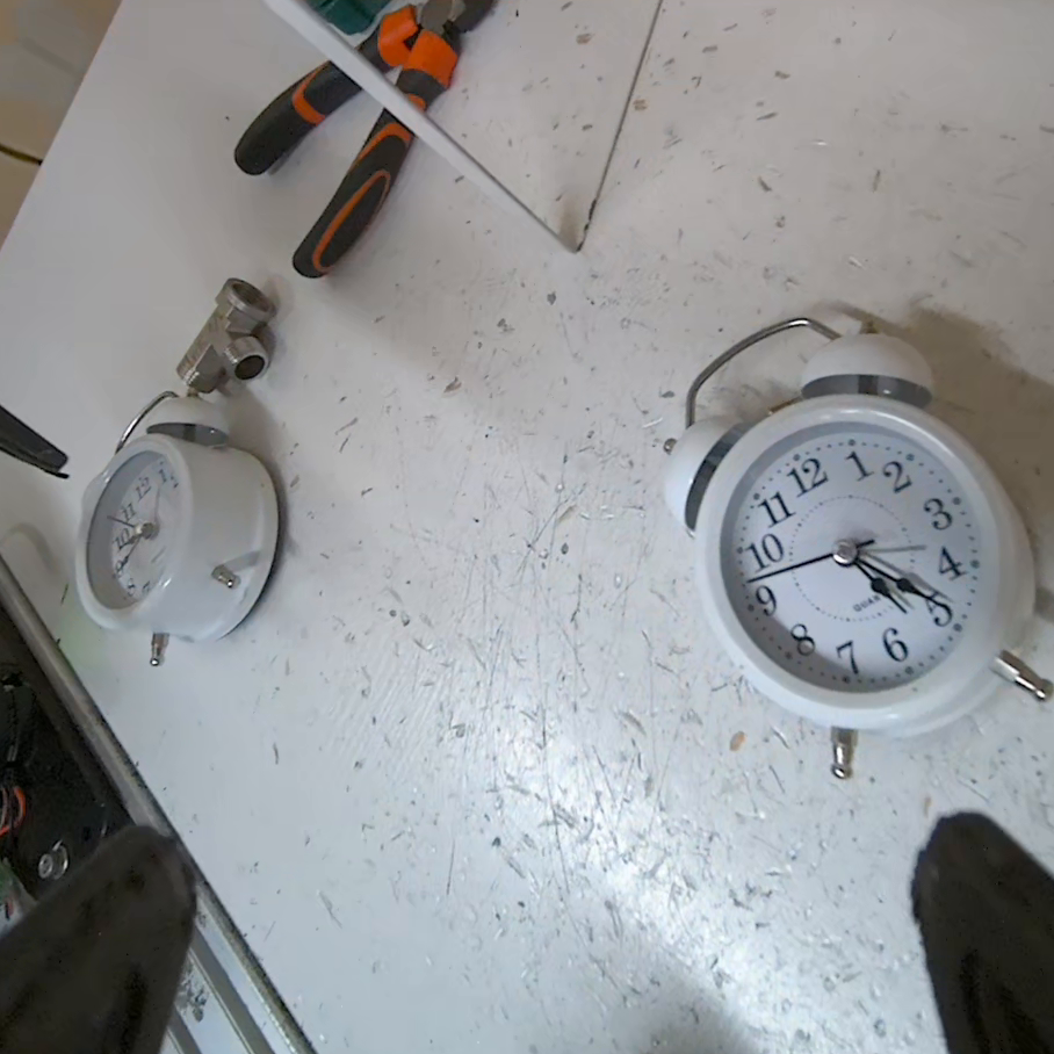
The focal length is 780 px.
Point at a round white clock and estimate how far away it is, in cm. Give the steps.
Pixel: (840, 505)
Opposite edges: (701, 593), (995, 478)
Apparent size = √((995 - 701)² + (593 - 478)²) = 316 px
Physical size ≈ 7.9 cm
Depth = focal length × physical size / apparent size = 780 × 7.9 / 316 = 19.5 cm
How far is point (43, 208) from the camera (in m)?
0.50
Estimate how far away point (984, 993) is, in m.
0.08
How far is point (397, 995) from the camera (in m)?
0.28
